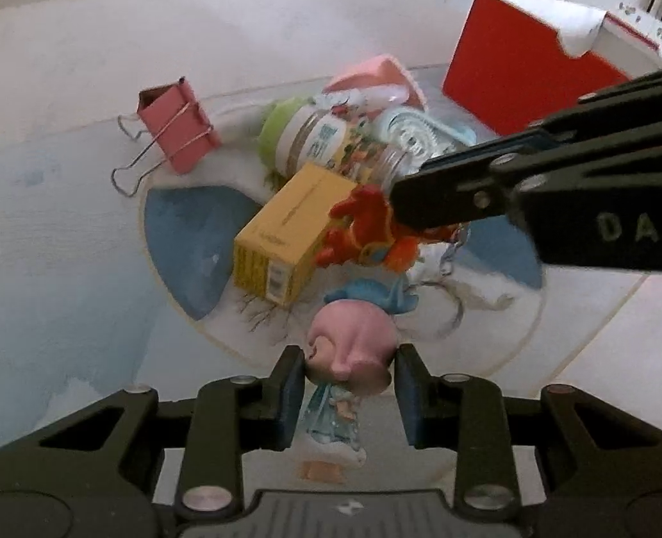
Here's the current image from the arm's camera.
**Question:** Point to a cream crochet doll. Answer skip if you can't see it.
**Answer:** skip

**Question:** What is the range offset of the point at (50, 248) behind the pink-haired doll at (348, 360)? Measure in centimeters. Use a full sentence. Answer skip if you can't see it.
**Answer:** From the camera, the point at (50, 248) is more distant than the pink-haired doll at (348, 360) by 7.8 cm.

